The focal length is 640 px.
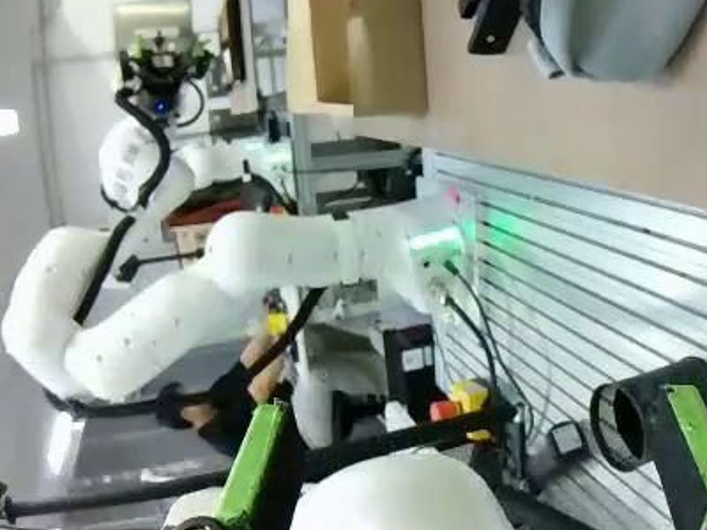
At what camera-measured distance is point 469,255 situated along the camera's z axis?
33.11 inches

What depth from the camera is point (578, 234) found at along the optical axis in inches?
22.25

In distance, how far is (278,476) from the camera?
13.4cm

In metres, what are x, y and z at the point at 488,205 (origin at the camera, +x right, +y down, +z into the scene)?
(0.167, -0.073, 0.782)

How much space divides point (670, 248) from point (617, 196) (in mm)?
83

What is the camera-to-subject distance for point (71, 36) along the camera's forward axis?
3.977 meters

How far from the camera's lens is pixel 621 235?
0.492 m

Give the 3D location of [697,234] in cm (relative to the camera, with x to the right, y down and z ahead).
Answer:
(23.4, -2.1, 39.6)

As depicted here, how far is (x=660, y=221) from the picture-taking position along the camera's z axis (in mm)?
439

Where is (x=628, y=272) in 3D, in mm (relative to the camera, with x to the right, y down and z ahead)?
(222, 7, 489)

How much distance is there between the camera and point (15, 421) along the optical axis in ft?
10.056

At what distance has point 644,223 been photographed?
0.458 m

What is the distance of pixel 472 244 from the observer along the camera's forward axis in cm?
83.0
